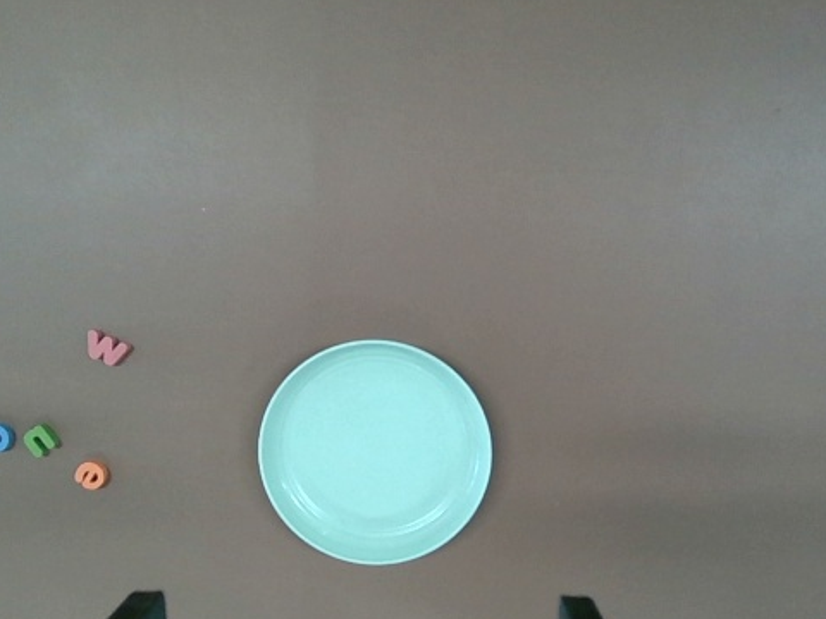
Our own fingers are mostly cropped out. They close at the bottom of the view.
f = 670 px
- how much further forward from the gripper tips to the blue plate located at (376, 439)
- Approx. 0.417 meters.
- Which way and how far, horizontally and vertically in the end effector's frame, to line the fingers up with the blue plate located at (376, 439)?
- Left 0.017 meters; down 0.050 meters.
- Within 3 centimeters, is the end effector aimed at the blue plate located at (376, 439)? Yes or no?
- No.
